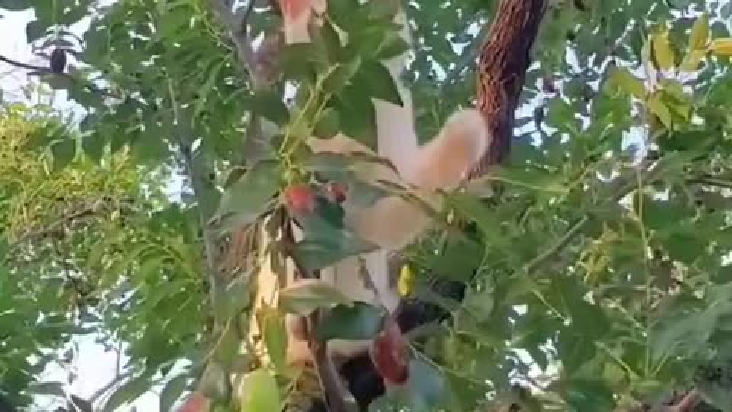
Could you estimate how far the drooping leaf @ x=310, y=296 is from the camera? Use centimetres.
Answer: 188.0 cm.
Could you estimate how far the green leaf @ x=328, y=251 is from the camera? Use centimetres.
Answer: 188.2 cm.
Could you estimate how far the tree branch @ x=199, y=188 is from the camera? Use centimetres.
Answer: 261.6 cm.
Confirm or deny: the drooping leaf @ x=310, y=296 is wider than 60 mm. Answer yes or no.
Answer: No.
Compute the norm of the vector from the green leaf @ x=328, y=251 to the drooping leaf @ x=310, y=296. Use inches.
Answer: 1.6 in.
